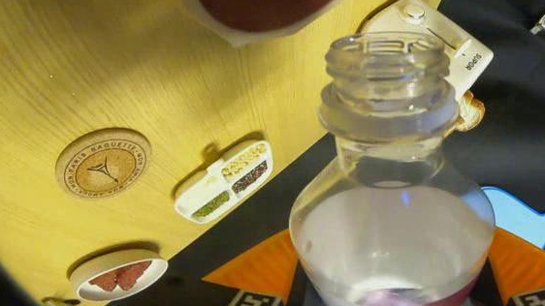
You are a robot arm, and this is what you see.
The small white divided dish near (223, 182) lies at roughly 39.6 centimeters from the camera.
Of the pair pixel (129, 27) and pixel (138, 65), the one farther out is pixel (138, 65).
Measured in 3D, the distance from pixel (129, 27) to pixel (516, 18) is 112.8 centimeters.
